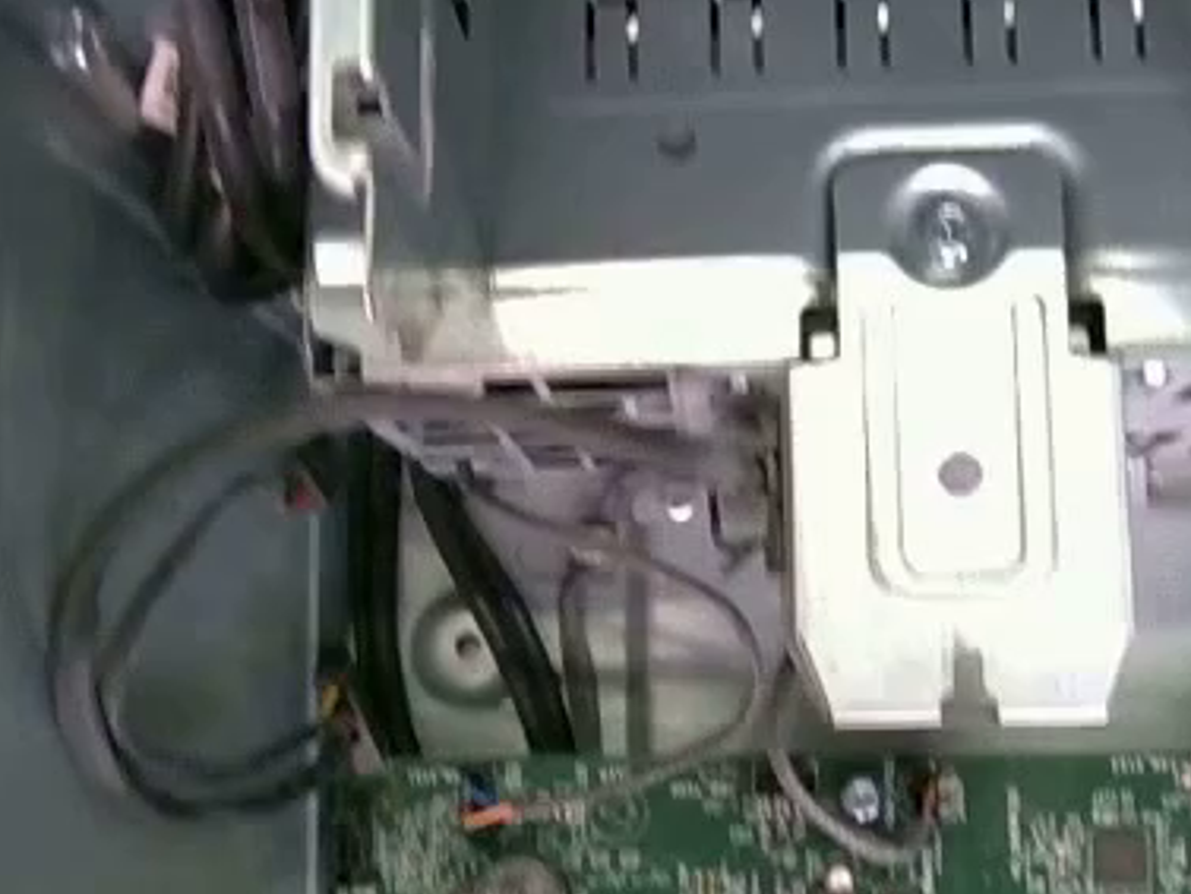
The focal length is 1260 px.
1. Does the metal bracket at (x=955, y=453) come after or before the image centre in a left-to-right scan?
after
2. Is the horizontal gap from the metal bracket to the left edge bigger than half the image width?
yes
